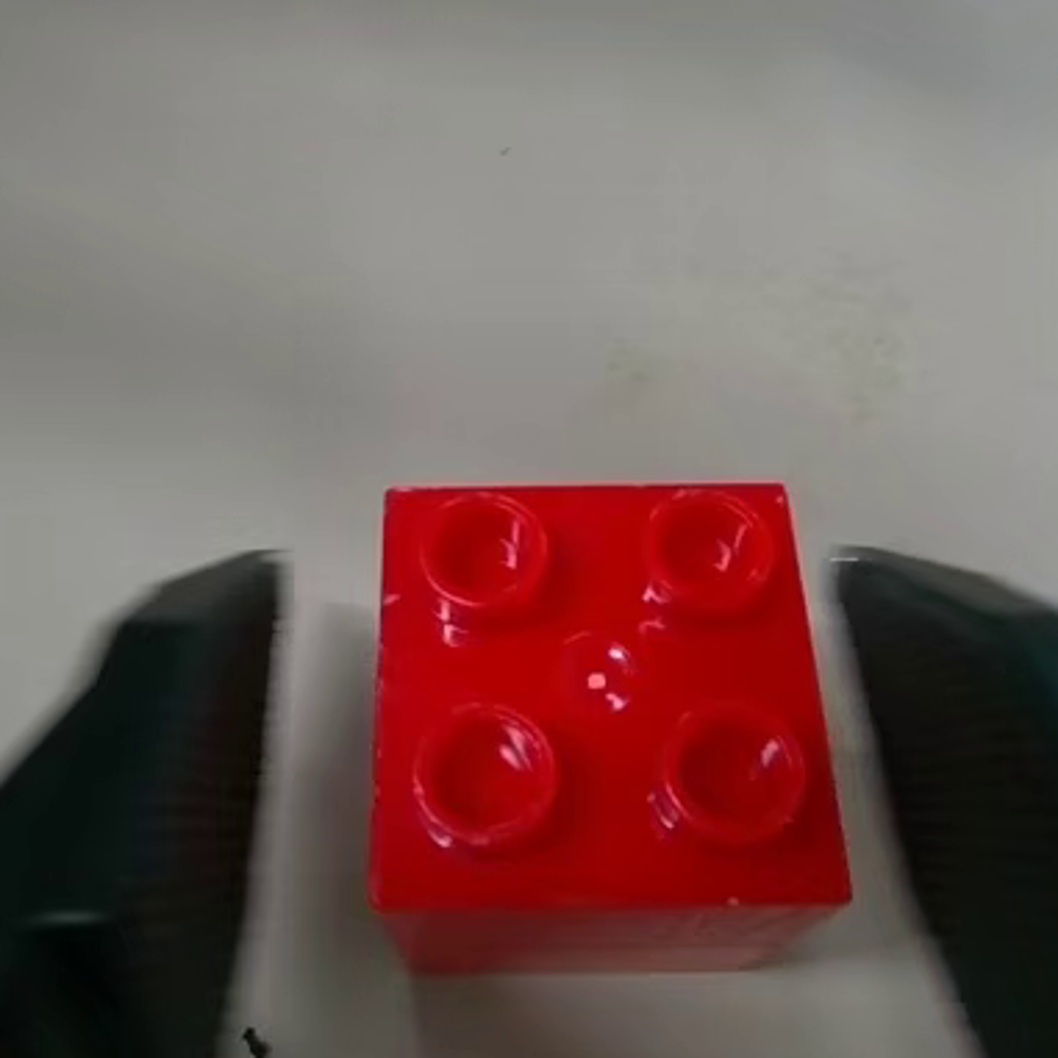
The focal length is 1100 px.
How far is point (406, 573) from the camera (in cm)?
8.8
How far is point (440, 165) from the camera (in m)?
0.146
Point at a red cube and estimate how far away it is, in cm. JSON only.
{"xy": [603, 781], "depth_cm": 7.7}
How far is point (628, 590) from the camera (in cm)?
8.7
